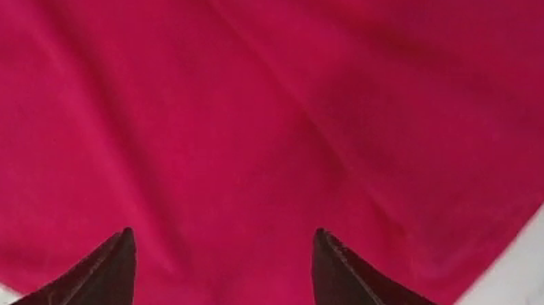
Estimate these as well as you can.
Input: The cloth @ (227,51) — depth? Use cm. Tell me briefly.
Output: About 21.7 cm.
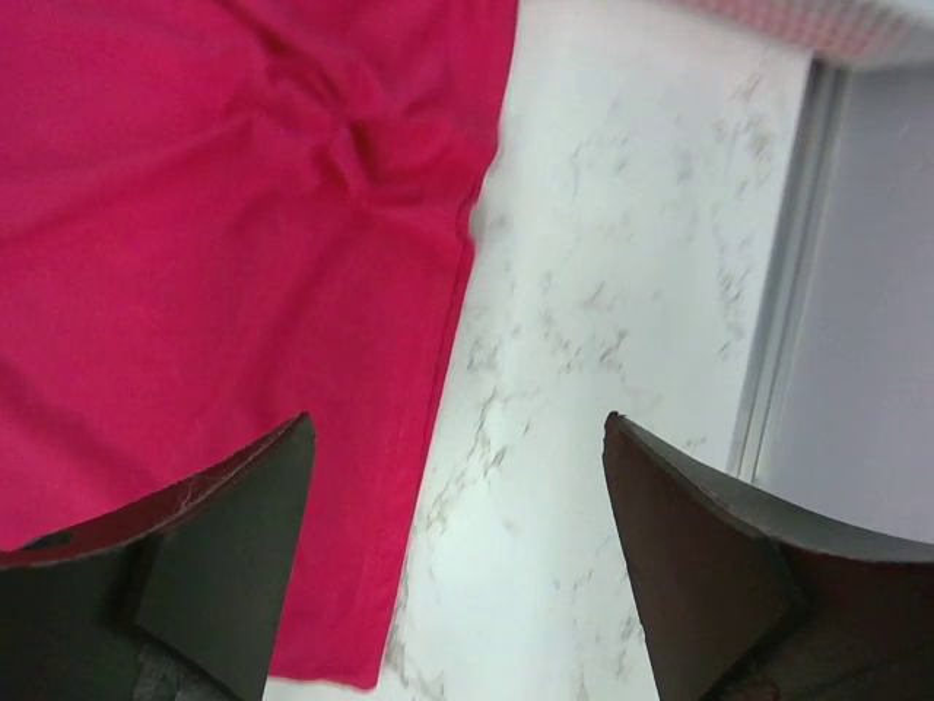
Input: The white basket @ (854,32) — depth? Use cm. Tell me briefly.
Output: About 30.7 cm.
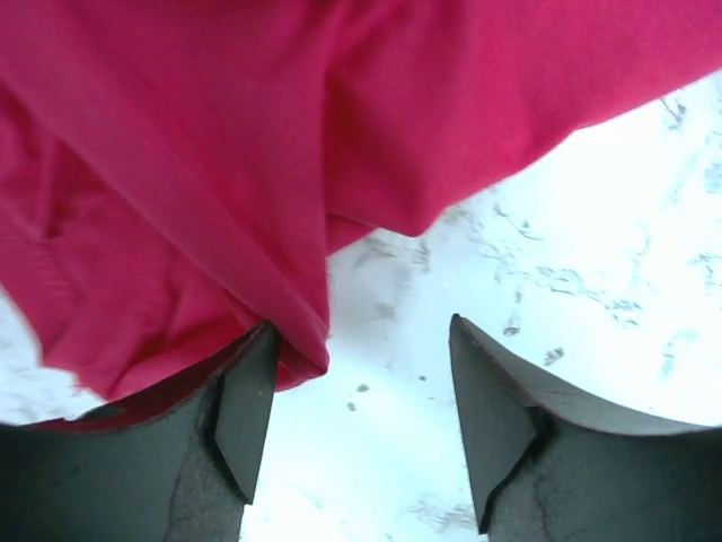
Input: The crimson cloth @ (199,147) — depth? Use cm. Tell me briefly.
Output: About 13.3 cm.
